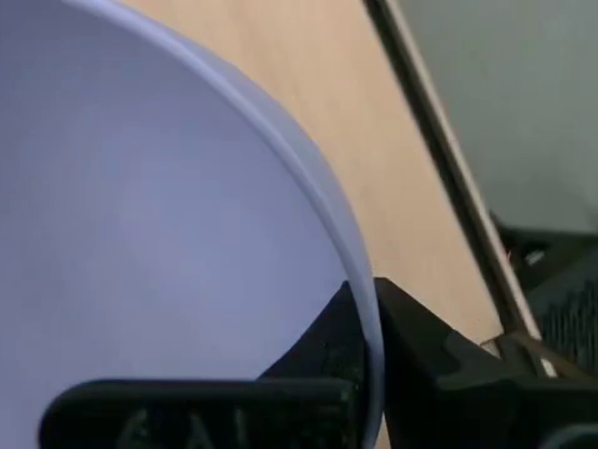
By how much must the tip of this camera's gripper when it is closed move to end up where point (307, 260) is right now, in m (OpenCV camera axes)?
(-0.014, -0.010, 0.004)

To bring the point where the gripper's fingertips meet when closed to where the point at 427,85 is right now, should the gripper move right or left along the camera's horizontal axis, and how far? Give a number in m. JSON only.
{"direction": "right", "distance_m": 0.062}

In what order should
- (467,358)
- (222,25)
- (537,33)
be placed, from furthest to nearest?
(537,33) > (222,25) > (467,358)

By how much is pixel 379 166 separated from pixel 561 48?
3.736 feet

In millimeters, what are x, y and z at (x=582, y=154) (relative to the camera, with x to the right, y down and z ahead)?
(776, -193, 1055)

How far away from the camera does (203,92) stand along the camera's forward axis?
0.099 metres

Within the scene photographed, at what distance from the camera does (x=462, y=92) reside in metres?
1.061

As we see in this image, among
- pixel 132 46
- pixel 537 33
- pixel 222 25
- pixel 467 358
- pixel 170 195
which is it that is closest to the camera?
pixel 467 358

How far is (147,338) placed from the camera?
0.460 feet

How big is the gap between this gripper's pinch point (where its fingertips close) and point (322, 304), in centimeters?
1.2

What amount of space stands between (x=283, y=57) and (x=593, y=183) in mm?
1164

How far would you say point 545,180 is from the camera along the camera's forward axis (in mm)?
1061

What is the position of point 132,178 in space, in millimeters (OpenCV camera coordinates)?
(-50, -14, 125)

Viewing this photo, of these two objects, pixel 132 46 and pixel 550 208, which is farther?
pixel 550 208

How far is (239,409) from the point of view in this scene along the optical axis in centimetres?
3.5

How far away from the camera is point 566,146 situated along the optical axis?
1.056m

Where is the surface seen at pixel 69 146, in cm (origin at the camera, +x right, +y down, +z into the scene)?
(-6.8, -2.3, 12.2)

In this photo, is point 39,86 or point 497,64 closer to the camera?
point 39,86

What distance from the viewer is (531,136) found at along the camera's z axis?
105.8 cm

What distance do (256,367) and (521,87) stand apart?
1184 millimetres

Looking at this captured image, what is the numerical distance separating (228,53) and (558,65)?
3.785 ft

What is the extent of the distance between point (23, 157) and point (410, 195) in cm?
18.2

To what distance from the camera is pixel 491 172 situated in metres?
1.066

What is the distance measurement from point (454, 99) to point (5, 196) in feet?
3.647

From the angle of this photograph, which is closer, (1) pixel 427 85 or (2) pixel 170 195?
(2) pixel 170 195

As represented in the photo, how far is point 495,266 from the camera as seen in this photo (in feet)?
0.788

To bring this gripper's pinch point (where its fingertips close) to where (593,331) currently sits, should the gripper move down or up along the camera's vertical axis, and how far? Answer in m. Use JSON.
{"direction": "down", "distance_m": 0.125}
